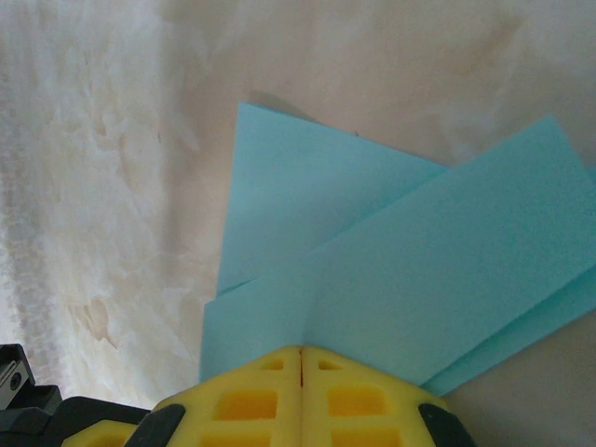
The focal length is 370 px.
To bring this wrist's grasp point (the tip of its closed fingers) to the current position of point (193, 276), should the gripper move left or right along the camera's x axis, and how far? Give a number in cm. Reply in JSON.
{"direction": "left", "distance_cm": 3.7}

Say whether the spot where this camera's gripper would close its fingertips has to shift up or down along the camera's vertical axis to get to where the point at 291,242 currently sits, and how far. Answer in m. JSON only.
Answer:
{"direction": "up", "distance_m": 0.032}

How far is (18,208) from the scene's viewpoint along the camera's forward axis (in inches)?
11.75

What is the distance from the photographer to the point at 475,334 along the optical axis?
0.064 m

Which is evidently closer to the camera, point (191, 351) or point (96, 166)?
point (191, 351)

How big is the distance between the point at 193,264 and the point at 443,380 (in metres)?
0.086

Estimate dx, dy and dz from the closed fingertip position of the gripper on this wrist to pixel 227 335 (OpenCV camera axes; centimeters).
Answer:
(-2.3, -0.1, 2.2)

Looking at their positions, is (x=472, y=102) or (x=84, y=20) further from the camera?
(x=84, y=20)

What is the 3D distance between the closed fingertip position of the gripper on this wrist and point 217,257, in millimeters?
42

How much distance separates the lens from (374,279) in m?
0.076

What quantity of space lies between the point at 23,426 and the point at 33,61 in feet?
0.644

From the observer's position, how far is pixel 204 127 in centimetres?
10.8

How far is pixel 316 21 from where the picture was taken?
0.076 metres

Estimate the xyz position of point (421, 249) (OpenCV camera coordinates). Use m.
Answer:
(0.023, 0.004, 0.068)

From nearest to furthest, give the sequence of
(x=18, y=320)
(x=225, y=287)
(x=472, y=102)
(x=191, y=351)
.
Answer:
(x=472, y=102)
(x=225, y=287)
(x=191, y=351)
(x=18, y=320)

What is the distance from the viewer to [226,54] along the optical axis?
0.096 metres

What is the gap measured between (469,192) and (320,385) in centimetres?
4.5

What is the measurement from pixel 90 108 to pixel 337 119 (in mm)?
136

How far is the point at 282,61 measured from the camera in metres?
0.083

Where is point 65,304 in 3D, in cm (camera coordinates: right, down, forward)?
(-15.8, 5.2, 24.7)

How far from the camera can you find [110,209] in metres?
0.166

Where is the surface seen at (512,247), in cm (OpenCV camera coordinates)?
(3.4, 0.3, 5.8)

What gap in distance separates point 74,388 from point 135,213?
20.0 centimetres

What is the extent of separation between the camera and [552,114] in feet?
0.169

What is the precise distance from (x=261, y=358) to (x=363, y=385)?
2.4cm

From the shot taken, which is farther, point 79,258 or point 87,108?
point 79,258

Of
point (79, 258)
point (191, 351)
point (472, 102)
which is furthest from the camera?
point (79, 258)
